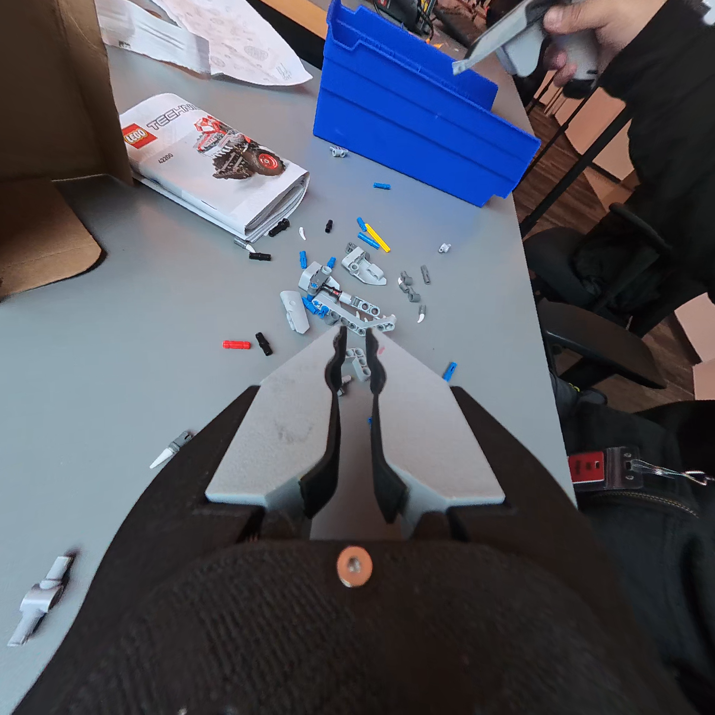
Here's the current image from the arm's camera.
Q1. Which of these is closer to the viewer: the surface at (x=405, y=267) or the surface at (x=442, y=174)? Use a full sentence.
A1. Depth-wise, of the surface at (x=405, y=267) and the surface at (x=442, y=174), the nearer is the surface at (x=405, y=267).

Q2. I want to know how far the surface at (x=405, y=267) is from the surface at (x=442, y=174). Use m. Use a full sentence.
A2. The surface at (x=405, y=267) and the surface at (x=442, y=174) sit about 0.208 metres from each other.

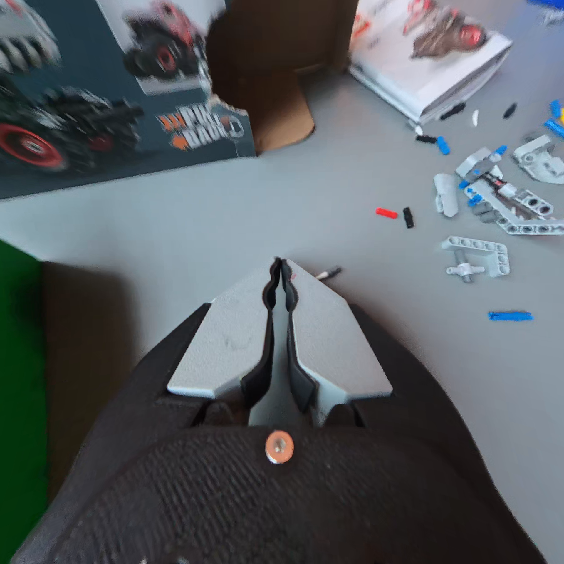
Q3. Which of these is closer to the viewer: the surface at (x=418, y=12) or the surface at (x=559, y=356)? Use a full sentence.
A3. Depth-wise, of the surface at (x=418, y=12) and the surface at (x=559, y=356), the nearer is the surface at (x=559, y=356).

Q4. I want to know how far the surface at (x=116, y=380) is from the surface at (x=94, y=17). Use m. Use a full sentence.
A4. The surface at (x=116, y=380) and the surface at (x=94, y=17) sit about 0.184 metres from each other.

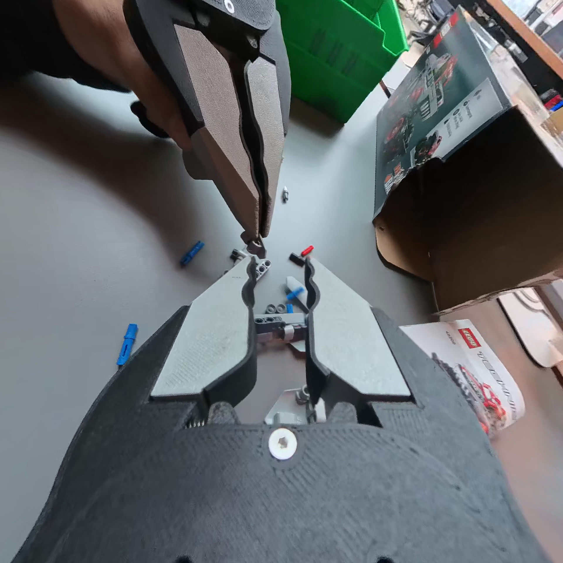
Q5. Which of these is closer to the viewer: the surface at (x=559, y=105) or the surface at (x=296, y=426)? Use a full sentence.
A5. Depth-wise, of the surface at (x=559, y=105) and the surface at (x=296, y=426), the nearer is the surface at (x=296, y=426).

Q6. I want to know how far the surface at (x=489, y=253) is from the surface at (x=296, y=426). Use m. Use a full sentence.
A6. The surface at (x=489, y=253) and the surface at (x=296, y=426) sit about 0.281 metres from each other.

